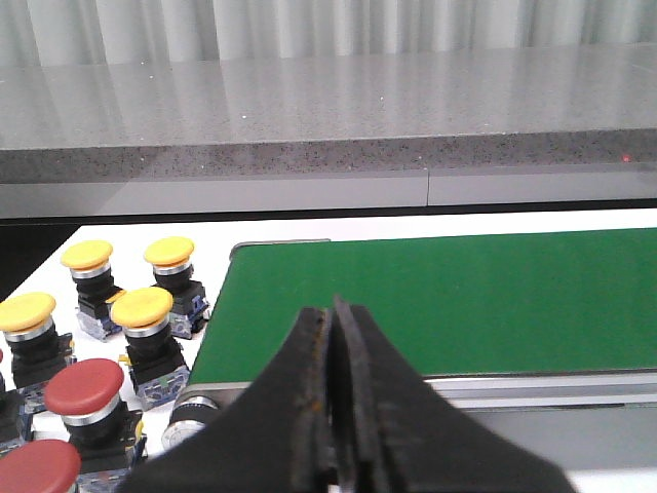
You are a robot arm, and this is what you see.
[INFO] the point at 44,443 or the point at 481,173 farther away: point at 481,173
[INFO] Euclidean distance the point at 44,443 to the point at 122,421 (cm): 6.1
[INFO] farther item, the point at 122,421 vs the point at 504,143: point at 504,143
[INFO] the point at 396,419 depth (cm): 6.7
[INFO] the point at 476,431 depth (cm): 6.5
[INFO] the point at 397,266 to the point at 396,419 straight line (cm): 29.7
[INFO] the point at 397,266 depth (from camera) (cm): 36.1
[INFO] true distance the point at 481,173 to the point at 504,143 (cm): 4.2
